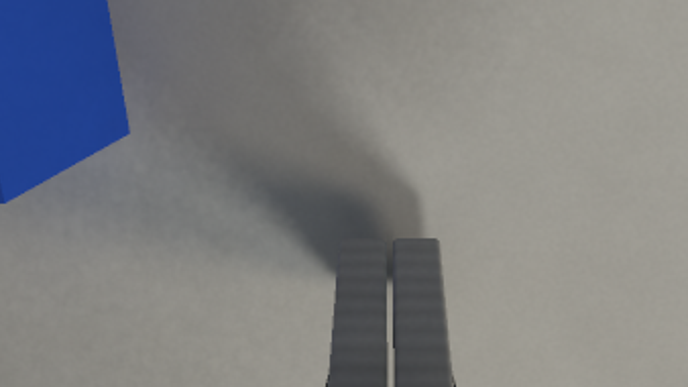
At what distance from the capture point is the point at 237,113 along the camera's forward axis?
10.7 cm

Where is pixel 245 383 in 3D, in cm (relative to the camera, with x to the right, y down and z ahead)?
(-1.5, 2.9, 12.0)

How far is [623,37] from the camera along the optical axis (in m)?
0.097

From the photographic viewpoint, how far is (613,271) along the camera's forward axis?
0.107 metres

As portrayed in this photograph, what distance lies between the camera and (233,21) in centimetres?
10.3

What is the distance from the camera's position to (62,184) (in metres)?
0.114

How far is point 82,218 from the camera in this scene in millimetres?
115

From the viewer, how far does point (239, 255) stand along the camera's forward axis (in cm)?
11.3

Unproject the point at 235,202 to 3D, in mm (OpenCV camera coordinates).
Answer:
(-16, 1, 111)

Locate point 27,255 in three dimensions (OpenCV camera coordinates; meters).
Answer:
(-0.048, 0.009, 0.118)

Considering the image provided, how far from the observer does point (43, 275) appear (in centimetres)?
11.9

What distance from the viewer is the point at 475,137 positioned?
103 millimetres
